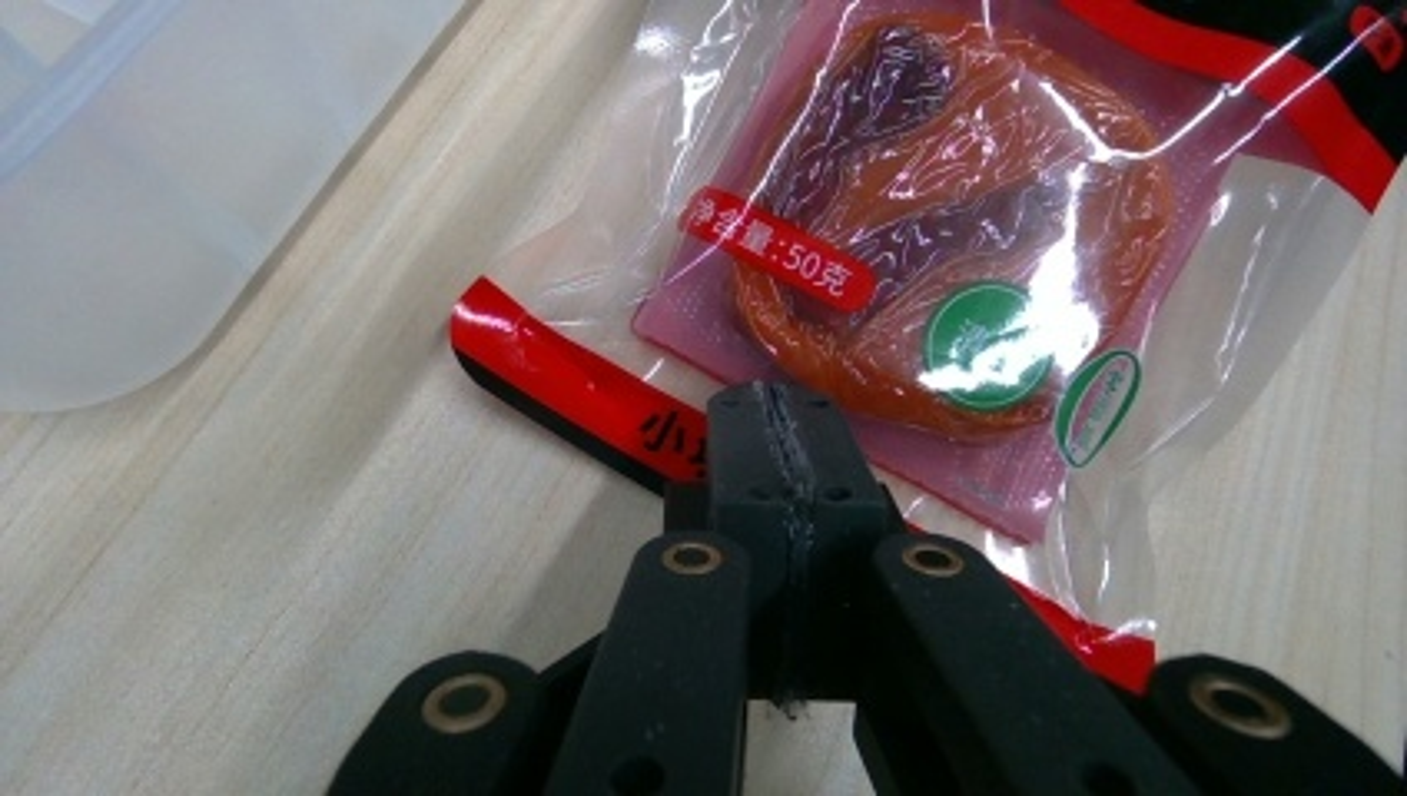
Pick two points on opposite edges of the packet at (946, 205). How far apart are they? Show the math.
Physical size ≈ 13.3 cm
Opposite edges: (633, 50), (1272, 367)
Size in the image = √((1272 − 633)² + (367 − 50)²) = 713 px
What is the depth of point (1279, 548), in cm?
12.0
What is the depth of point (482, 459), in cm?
11.1
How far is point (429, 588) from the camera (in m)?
0.104
